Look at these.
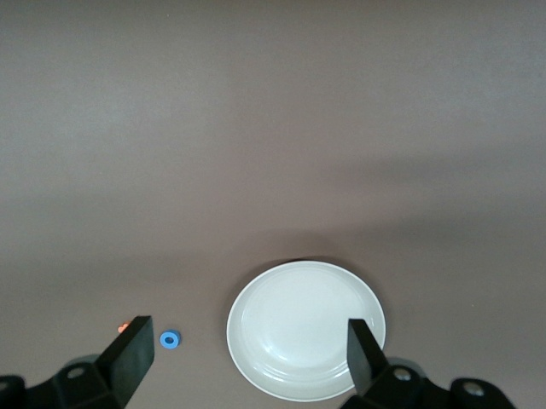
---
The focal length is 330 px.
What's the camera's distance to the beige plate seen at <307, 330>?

I'd say 431 mm.

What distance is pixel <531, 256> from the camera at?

It's about 406 mm away.

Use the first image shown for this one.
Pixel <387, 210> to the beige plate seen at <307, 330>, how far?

Approximately 187 mm.

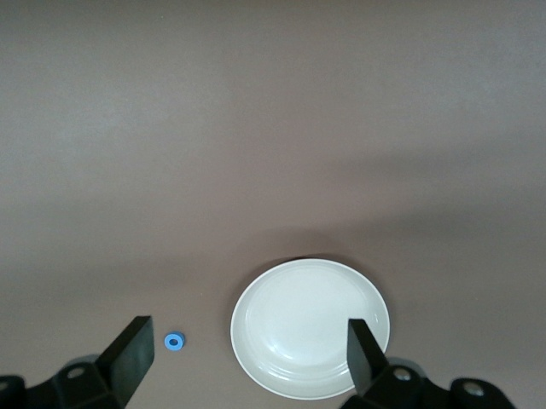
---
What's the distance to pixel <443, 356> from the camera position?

I'd say 438 mm.

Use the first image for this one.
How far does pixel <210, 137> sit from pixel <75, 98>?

About 161 mm, straight-line.

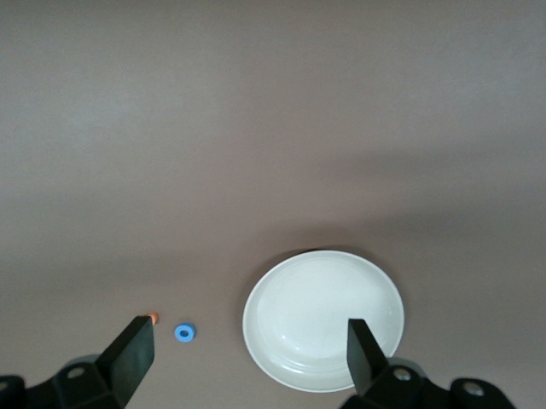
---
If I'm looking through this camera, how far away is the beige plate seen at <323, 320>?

About 426 mm.

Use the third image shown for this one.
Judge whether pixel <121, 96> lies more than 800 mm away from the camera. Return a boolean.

False

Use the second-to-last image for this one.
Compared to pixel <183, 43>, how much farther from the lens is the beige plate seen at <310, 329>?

Something like 69 mm.

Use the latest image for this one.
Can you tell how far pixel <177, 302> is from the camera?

It's roughly 426 mm from the lens.

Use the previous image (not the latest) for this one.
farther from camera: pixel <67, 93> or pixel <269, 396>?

Pixel <269, 396> is the farther one.

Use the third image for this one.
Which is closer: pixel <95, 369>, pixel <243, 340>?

Pixel <95, 369> is closer.

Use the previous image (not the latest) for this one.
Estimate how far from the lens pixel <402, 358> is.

Maybe 440 mm.

